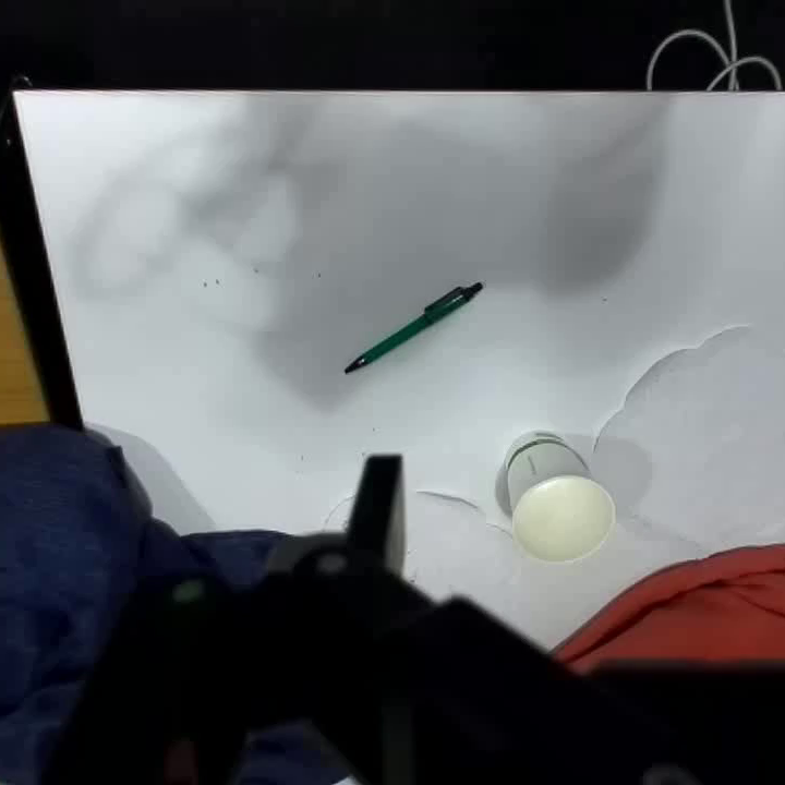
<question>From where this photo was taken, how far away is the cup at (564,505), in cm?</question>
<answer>Close to 66.1 cm.</answer>
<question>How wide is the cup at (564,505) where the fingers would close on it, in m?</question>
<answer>It's about 0.079 m across.</answer>
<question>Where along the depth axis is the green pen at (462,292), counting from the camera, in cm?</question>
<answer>68.8 cm or so.</answer>
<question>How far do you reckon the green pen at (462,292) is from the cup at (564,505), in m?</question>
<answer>Approximately 0.200 m.</answer>
